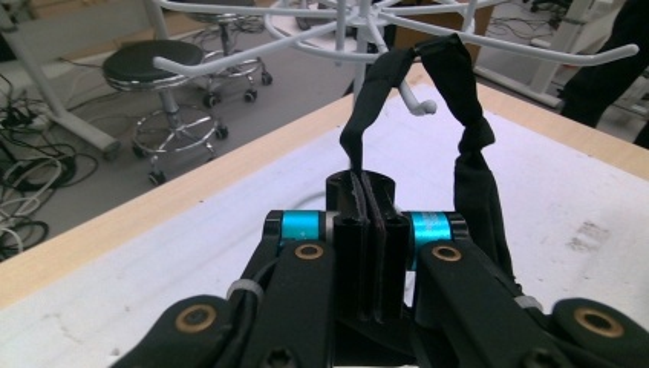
What depth would a depth sensor at the camera report for the spot at (65, 59)? In centimetres, please. Format: JSON Answer: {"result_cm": 208.6}
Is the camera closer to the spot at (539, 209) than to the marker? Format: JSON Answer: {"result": null}
The spot at (593, 92) is how far from the camera? In centimetres, please. Format: JSON Answer: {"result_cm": 110.1}
unlabelled black strap visible? Format: JSON Answer: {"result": true}
